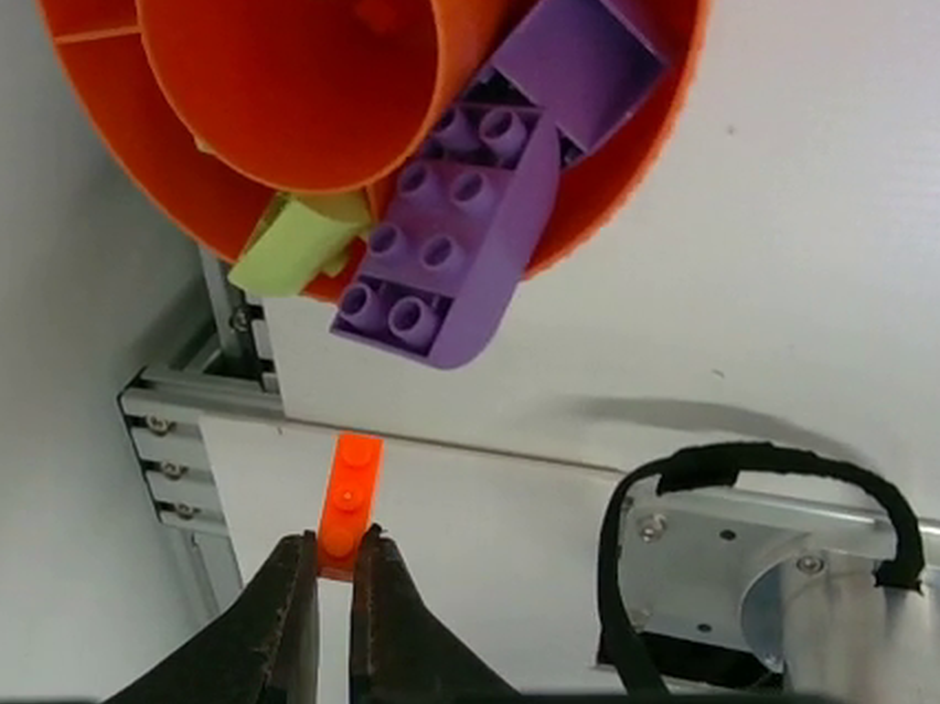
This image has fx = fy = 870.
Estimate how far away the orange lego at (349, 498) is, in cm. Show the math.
Real size ≈ 2.4 cm
Opposite edges: (334, 577), (362, 436)
Size in pixels = √((362 − 334)² + (577 − 436)²) = 144 px
Depth = focal length × real size ÷ size in pixels = 870 × 2.4 ÷ 144 = 14.5 cm
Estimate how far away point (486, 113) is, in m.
0.19
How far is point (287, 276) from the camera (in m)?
0.21
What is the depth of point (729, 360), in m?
0.30
